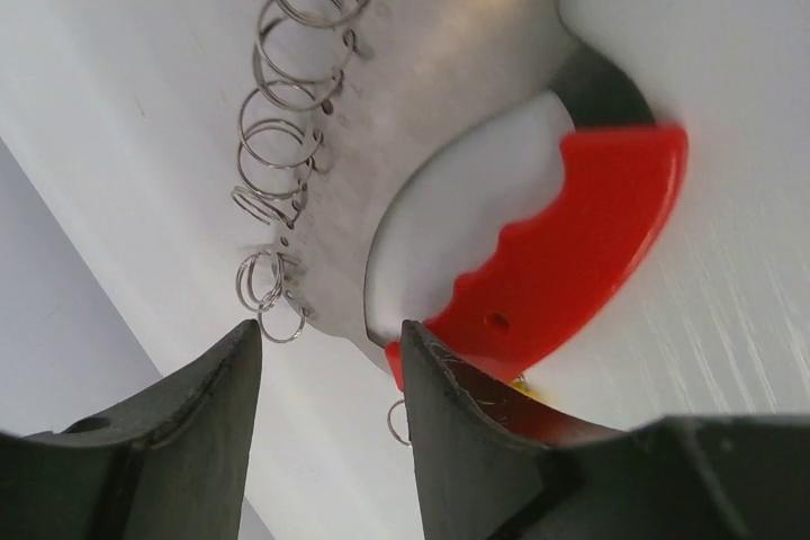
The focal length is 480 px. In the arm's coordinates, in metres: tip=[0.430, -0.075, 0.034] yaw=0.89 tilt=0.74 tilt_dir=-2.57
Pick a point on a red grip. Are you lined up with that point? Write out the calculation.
Red grip: pixel (569, 253)
Going straight down, the gripper lands at: (371, 295)
Error right in the picture ~ 0.055 m
Error up in the picture ~ 0.045 m
Picture right, in the arm's axes = (cos(yaw), sin(yaw)) = (cos(0.89), sin(0.89)) = (0.629, 0.777)
Picture up, in the arm's axes = (-sin(yaw), cos(yaw)) = (-0.777, 0.629)
Move = error right * picture right + error up * picture up = 0.055 * (0.629, 0.777) + 0.045 * (-0.777, 0.629) = (0.000, 0.071) m
New position = tip + move = (0.430, -0.075) + (0.000, 0.071) = (0.430, -0.004) m
Distance to move = sqrt(0.000**2 + 0.071**2) = 0.071 m
Lined up (within 0.02 m)? 0.071 >= 0.02, so no
